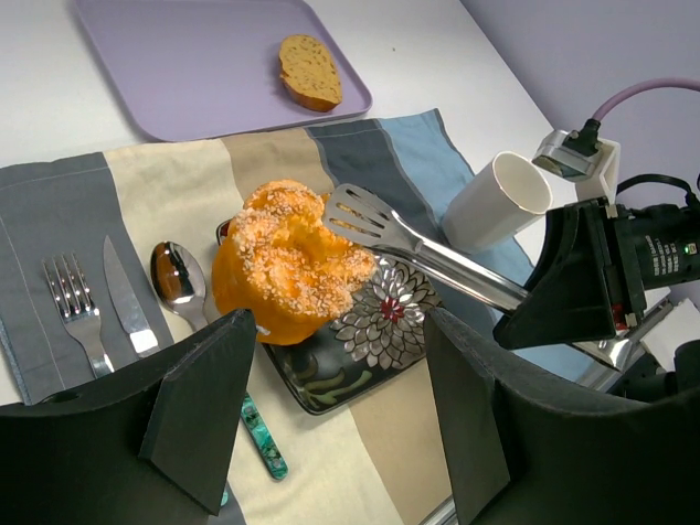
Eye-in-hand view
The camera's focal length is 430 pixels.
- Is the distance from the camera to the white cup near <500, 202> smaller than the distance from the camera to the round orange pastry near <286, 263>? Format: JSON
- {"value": false}
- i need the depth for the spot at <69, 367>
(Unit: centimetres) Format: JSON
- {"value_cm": 30.3}
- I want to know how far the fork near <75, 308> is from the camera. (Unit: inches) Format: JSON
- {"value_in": 12.7}
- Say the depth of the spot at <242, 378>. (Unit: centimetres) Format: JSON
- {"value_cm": 13.1}
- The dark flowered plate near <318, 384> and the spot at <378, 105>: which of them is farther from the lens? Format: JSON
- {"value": "spot at <378, 105>"}
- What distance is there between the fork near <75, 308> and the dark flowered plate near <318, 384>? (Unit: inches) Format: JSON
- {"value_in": 7.7}
